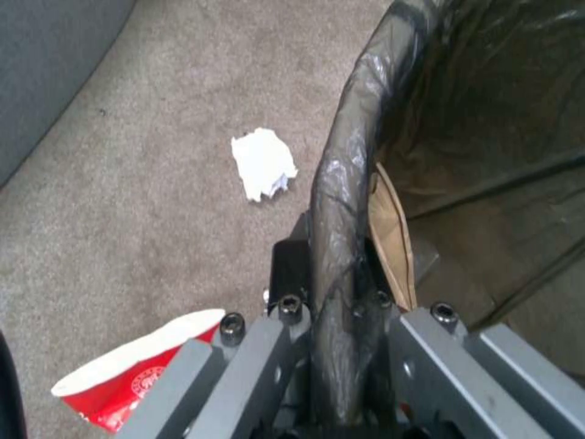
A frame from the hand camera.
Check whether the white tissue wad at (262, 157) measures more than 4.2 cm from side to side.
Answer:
Yep
